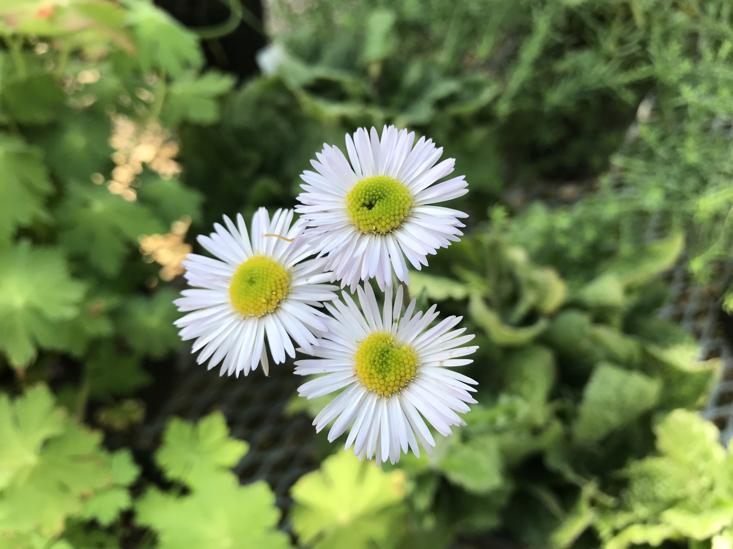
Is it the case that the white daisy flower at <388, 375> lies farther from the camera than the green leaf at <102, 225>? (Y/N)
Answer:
N.
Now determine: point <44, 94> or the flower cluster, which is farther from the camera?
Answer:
point <44, 94>
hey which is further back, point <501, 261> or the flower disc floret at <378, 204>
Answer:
point <501, 261>
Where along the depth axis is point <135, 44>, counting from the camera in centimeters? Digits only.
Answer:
21.7
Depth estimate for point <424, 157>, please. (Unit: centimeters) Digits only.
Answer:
10.9
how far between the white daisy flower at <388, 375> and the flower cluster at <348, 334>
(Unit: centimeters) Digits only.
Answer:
1.0
